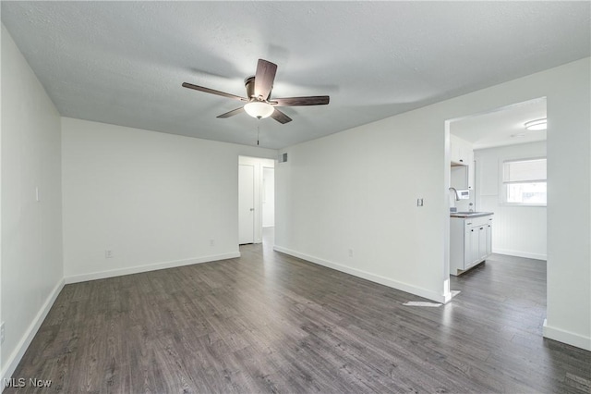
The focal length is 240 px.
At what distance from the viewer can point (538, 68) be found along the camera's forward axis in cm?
218

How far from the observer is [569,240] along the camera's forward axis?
2.10 meters

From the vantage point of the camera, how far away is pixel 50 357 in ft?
6.29

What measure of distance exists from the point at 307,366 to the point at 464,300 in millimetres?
2345

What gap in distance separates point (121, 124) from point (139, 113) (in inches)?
32.3

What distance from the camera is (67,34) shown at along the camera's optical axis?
1.73 m

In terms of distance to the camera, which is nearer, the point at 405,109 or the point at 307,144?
the point at 405,109

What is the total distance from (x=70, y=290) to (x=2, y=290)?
82.1 inches

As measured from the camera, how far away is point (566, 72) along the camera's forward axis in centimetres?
211

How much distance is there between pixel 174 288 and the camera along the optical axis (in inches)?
134

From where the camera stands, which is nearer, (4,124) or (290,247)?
(4,124)

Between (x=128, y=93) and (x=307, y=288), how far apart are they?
3261mm

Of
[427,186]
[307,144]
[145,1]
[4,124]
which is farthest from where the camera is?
[307,144]

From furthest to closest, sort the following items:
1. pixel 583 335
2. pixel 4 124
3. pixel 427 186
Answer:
pixel 427 186 > pixel 583 335 > pixel 4 124

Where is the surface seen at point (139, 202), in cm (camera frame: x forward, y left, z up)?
(414, 267, -9)

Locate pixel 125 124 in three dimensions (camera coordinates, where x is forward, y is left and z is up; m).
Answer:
(3.87, 2.73, 1.16)

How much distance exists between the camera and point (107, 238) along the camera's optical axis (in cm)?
385

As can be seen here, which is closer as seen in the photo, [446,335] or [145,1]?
[145,1]

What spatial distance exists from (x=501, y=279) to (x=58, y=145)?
6.80 metres

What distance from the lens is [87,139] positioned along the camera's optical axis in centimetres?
368

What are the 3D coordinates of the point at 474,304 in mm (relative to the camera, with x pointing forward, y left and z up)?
(2891, -2140, -1288)

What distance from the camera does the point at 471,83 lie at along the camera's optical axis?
2459 mm

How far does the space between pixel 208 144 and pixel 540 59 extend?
15.5ft
